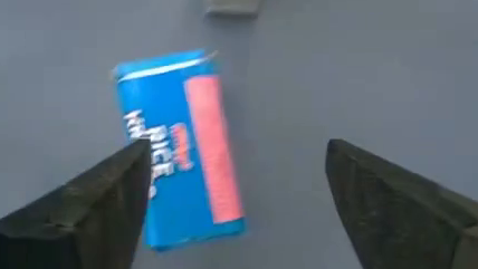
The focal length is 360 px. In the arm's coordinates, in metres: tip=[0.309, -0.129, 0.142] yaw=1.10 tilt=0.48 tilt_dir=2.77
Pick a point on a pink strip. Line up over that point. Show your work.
Pink strip: pixel (202, 89)
Spot straight below the gripper: (233, 145)
Error right in the image ≈ -0.014 m
Error up in the image ≈ 0.025 m
Image right, in the arm's axes = (cos(yaw), sin(yaw)) = (cos(1.10), sin(1.10)) = (0.454, 0.891)
Image up, in the arm's axes = (-sin(yaw), cos(yaw)) = (-0.891, 0.454)
Move = error right · image right + error up · image up = -0.014 · (0.454, 0.891) + 0.025 · (-0.891, 0.454) = (-0.029, -0.001) m
New position = tip + move = (0.309, -0.129) + (-0.029, -0.001) = (0.280, -0.130) m
Distance to move = √((-0.029)² + (-0.001)²) = 0.029 m
Lined up to begin with (within 0.02 m)? 0.029 ≥ 0.02, so no
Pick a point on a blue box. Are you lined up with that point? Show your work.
Blue box: pixel (168, 84)
Spot straight below the gripper: (233, 145)
Error right in the image ≈ -0.027 m
Error up in the image ≈ 0.027 m
Image right, in the arm's axes = (cos(yaw), sin(yaw)) = (cos(1.10), sin(1.10)) = (0.454, 0.891)
Image up, in the arm's axes = (-sin(yaw), cos(yaw)) = (-0.891, 0.454)
Move = error right · image right + error up · image up = -0.027 · (0.454, 0.891) + 0.027 · (-0.891, 0.454) = (-0.036, -0.012) m
New position = tip + move = (0.309, -0.129) + (-0.036, -0.012) = (0.273, -0.141) m
Distance to move = √((-0.036)² + (-0.012)²) = 0.038 m
Lined up (within 0.02 m)? 0.038 ≥ 0.02, so no
